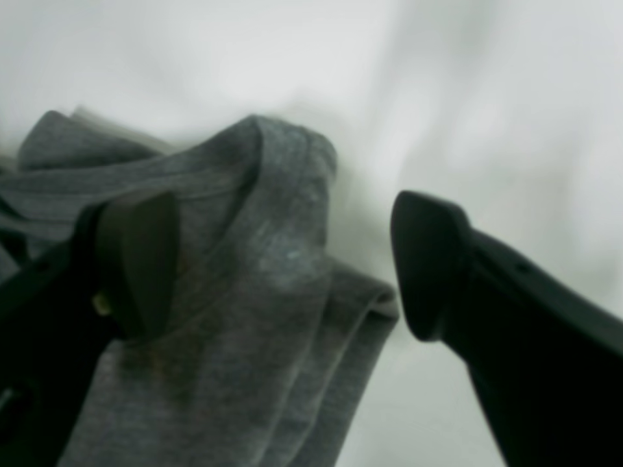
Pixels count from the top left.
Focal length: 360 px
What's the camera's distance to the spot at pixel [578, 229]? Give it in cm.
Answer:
16.0 centimeters.
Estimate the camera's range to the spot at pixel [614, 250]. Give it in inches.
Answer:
6.2 inches.
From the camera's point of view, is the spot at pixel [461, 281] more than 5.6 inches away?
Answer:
No.
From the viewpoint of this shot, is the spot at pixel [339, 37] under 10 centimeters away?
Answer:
No.
